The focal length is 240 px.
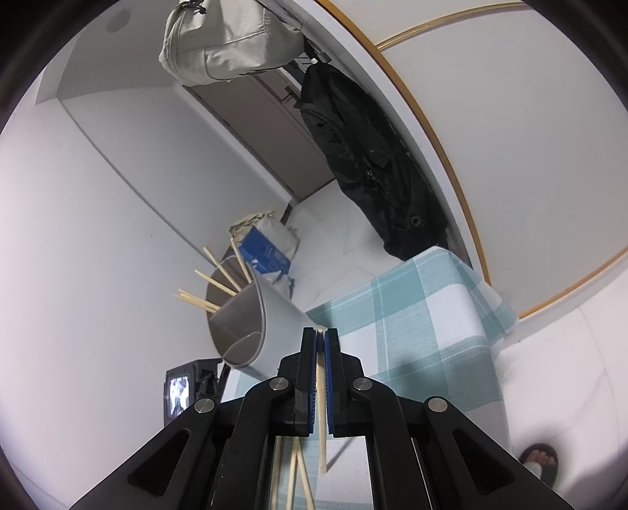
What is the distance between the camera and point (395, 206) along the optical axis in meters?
0.412

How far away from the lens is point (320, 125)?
1.121 feet

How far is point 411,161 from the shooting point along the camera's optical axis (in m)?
0.382

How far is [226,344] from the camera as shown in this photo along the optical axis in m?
0.290

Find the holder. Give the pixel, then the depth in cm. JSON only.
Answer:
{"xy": [275, 314], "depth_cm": 25.5}

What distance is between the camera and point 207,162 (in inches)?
71.03

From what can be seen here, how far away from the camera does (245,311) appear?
0.286 m

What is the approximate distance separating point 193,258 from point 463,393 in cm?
152.3

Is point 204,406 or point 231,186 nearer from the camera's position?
point 204,406

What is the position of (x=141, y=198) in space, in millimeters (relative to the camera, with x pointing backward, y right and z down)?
(-1160, -1127, -464)

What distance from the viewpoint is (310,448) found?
0.228 m

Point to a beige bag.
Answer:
[232,39]

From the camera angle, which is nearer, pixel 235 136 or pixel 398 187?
pixel 398 187

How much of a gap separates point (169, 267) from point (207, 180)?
35.69 inches

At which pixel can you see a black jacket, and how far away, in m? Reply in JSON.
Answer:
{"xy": [365, 157], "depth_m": 0.368}

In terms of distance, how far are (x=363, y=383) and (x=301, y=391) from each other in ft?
0.073

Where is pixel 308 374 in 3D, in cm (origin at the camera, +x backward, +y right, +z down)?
(-8.6, -0.5, 3.9)

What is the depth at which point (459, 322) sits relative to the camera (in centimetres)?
22.0

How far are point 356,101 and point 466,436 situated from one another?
0.435m

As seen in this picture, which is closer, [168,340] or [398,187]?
[398,187]
